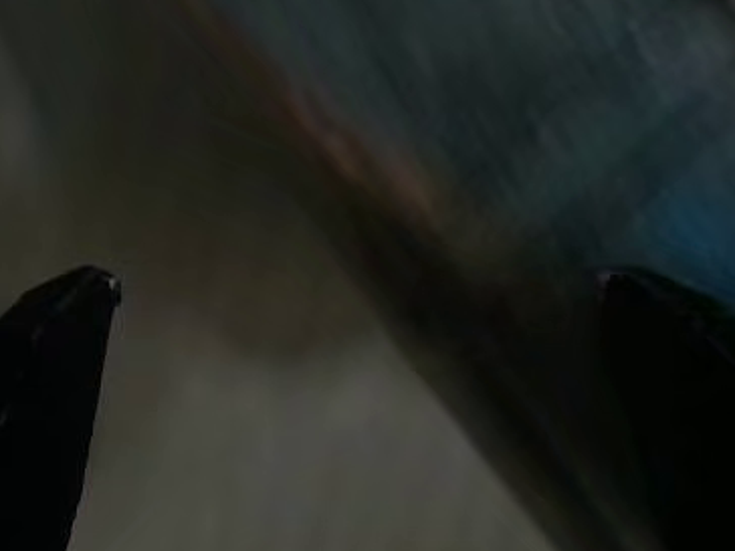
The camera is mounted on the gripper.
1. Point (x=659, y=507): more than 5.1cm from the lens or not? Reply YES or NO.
YES
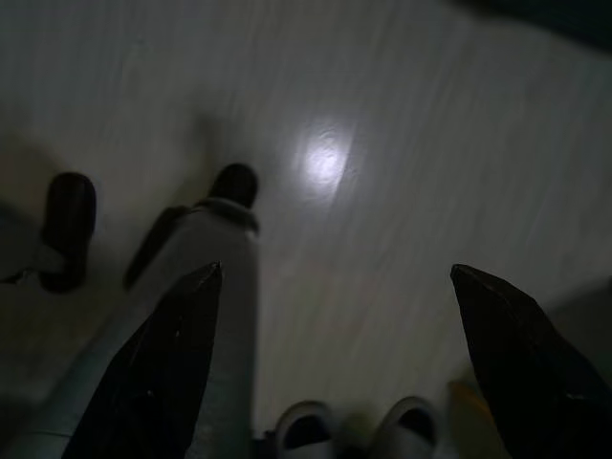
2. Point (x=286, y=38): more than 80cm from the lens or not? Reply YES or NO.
NO
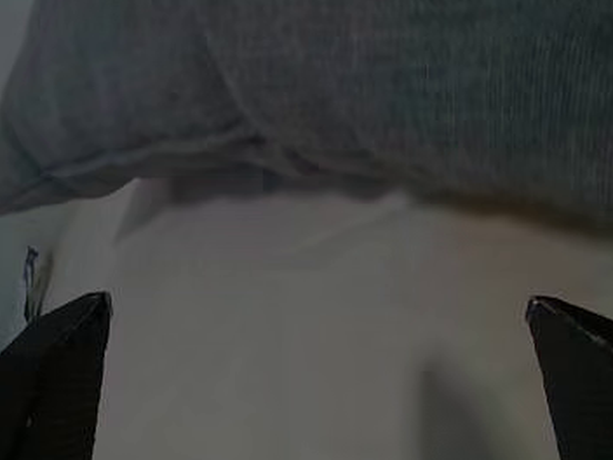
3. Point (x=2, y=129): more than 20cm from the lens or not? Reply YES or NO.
YES
